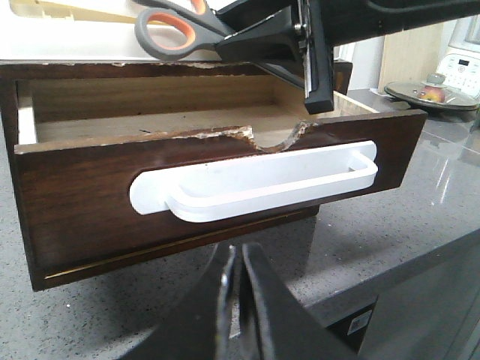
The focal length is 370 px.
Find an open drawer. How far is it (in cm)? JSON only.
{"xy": [83, 203], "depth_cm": 21.9}
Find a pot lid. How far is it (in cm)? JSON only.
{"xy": [431, 93], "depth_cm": 112.1}
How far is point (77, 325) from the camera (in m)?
0.326
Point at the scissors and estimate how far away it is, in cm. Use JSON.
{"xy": [169, 25], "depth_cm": 29.6}
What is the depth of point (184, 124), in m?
0.425
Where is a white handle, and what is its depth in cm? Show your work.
Location: (255, 181)
Opposite edges: (131, 203), (376, 167)
Size in pixels = √((376 - 131)² + (203 - 167)²) = 248 px
Real size ≈ 18.1 cm
Depth = focal length · real size / size in pixels = 370 · 18.1 / 248 = 27.0 cm
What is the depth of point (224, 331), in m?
0.069
